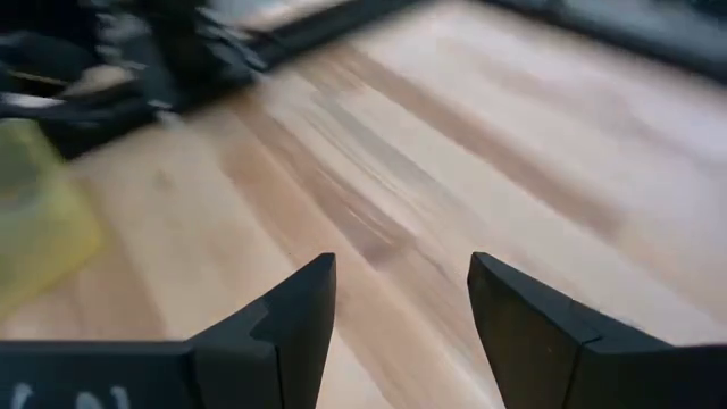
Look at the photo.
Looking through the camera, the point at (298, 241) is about 10.6 inches away.
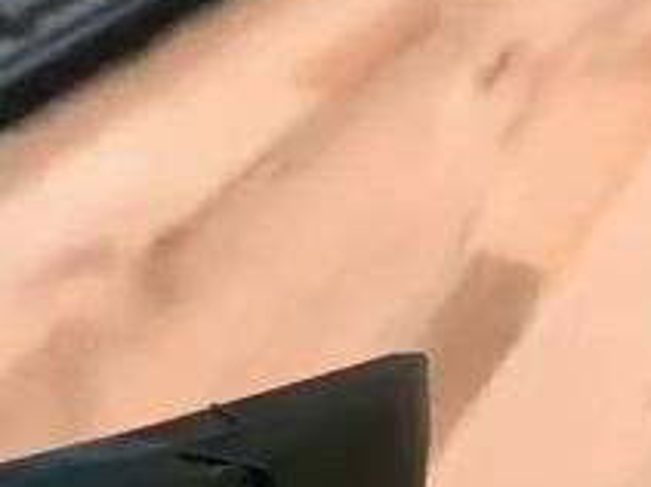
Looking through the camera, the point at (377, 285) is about 13.6 inches away.
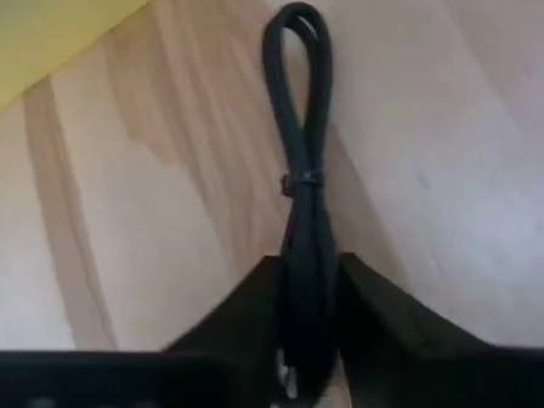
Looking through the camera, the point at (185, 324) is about 4.5 inches away.
